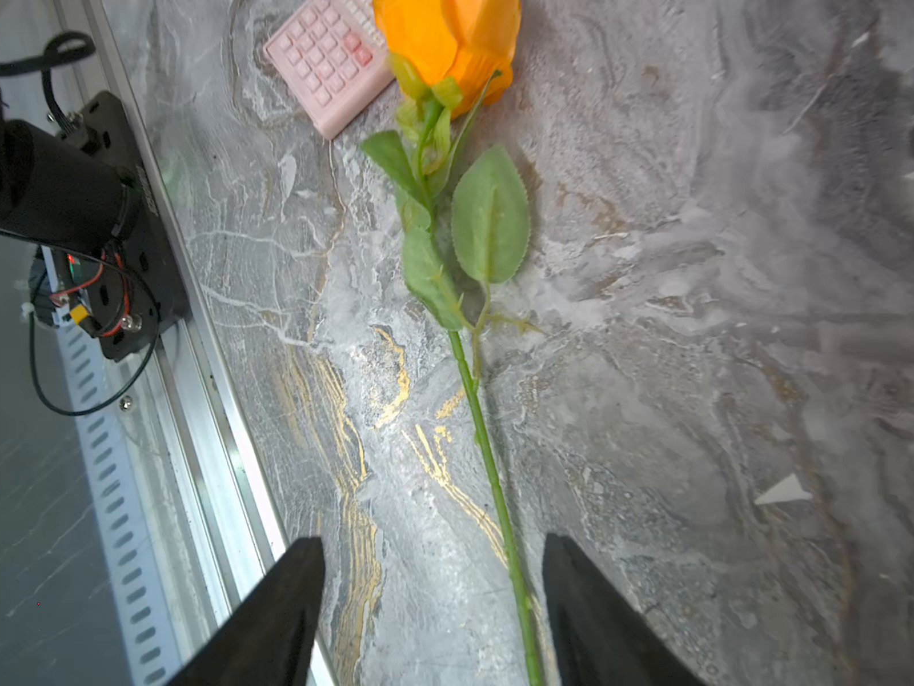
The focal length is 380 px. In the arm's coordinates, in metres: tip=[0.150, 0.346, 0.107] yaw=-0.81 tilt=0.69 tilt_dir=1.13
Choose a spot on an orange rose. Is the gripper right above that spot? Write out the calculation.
Orange rose: at (452, 36)
Where the gripper would land: (492, 491)
Error right in the picture ≈ -0.006 m
Error up in the picture ≈ 0.182 m
Picture right, in the arm's axes = (cos(yaw), sin(yaw)) = (cos(-0.81), sin(-0.81)) = (0.689, -0.724)
Picture up, in the arm's axes = (-sin(yaw), cos(yaw)) = (0.724, 0.689)
Move = error right × picture right + error up × picture up = -0.006 × (0.689, -0.724) + 0.182 × (0.724, 0.689) = (0.128, 0.130) m
New position = tip + move = (0.150, 0.346) + (0.128, 0.130) = (0.278, 0.476) m
Length of the move = √(0.128² + 0.130²) = 0.182 m
Lined up (within 0.02 m)? 0.182 ≥ 0.02, so no
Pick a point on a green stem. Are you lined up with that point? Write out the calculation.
Green stem: at (456, 339)
Where the gripper would land: (492, 491)
Error right in the picture ≈ -0.014 m
Error up in the picture ≈ 0.065 m
Picture right, in the arm's axes = (cos(yaw), sin(yaw)) = (cos(-0.81), sin(-0.81)) = (0.689, -0.724)
Picture up, in the arm's axes = (-sin(yaw), cos(yaw)) = (0.724, 0.689)
Move = error right × picture right + error up × picture up = -0.014 × (0.689, -0.724) + 0.065 × (0.724, 0.689) = (0.037, 0.055) m
New position = tip + move = (0.150, 0.346) + (0.037, 0.055) = (0.187, 0.401) m
Length of the move = √(0.037² + 0.055²) = 0.066 m
Lined up (within 0.02 m)? 0.066 ≥ 0.02, so no
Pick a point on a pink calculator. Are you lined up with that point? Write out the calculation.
Pink calculator: at (327, 51)
Where the gripper would land: (492, 491)
Error right in the picture ≈ -0.093 m
Error up in the picture ≈ 0.233 m
Picture right, in the arm's axes = (cos(yaw), sin(yaw)) = (cos(-0.81), sin(-0.81)) = (0.689, -0.724)
Picture up, in the arm's axes = (-sin(yaw), cos(yaw)) = (0.724, 0.689)
Move = error right × picture right + error up × picture up = -0.093 × (0.689, -0.724) + 0.233 × (0.724, 0.689) = (0.105, 0.228) m
New position = tip + move = (0.150, 0.346) + (0.105, 0.228) = (0.255, 0.574) m
Length of the move = √(0.105² + 0.228²) = 0.251 m
Lined up (within 0.02 m)? 0.251 ≥ 0.02, so no
